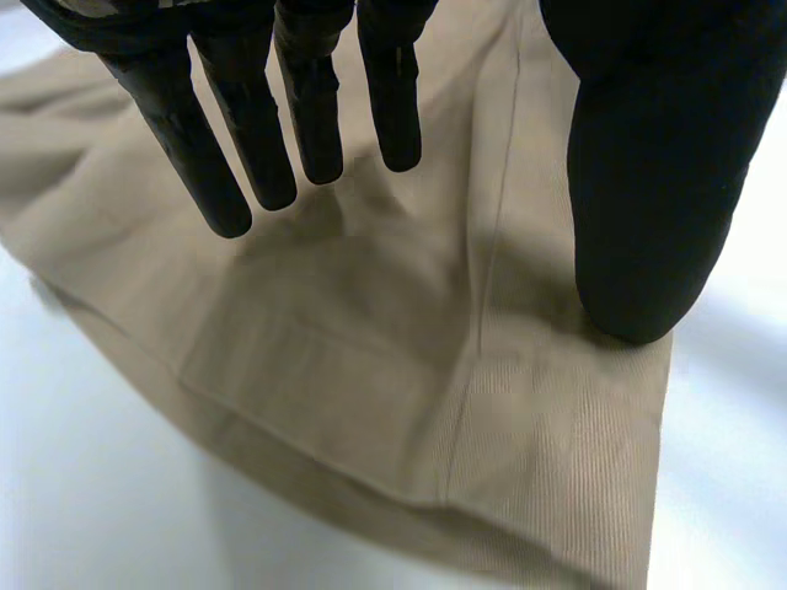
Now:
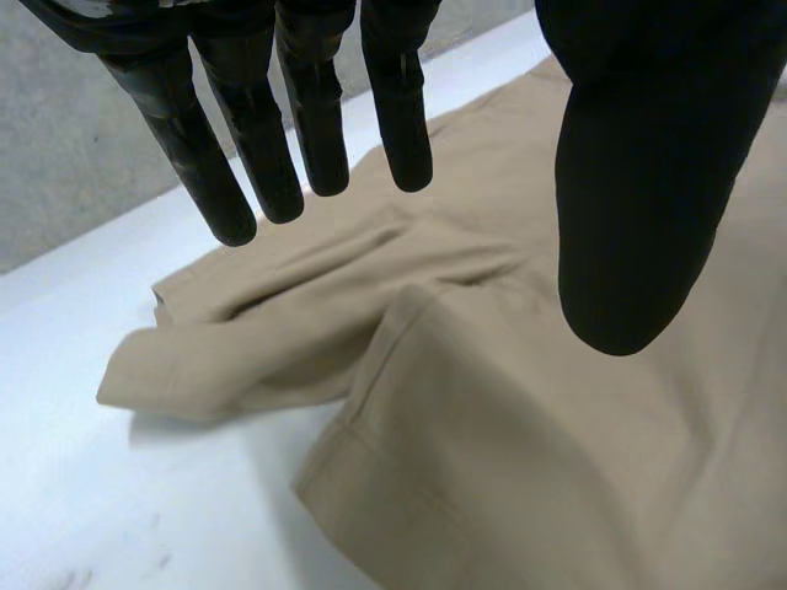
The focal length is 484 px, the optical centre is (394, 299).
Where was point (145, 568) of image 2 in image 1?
out of view
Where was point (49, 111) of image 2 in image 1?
out of view
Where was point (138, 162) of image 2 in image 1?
out of view
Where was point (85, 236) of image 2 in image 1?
out of view
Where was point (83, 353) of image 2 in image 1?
out of view
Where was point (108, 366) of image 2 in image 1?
out of view
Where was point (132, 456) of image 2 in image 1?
out of view
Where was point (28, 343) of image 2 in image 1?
out of view
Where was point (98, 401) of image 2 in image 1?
out of view
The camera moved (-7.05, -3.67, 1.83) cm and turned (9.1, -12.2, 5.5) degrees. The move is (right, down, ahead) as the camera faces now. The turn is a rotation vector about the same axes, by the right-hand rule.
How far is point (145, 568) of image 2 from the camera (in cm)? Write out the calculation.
In image 1: out of view, so can't triangulate
Depth ≈ 20.5 cm
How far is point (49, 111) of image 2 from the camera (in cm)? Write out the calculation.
In image 1: out of view, so can't triangulate
Depth ≈ 59.3 cm
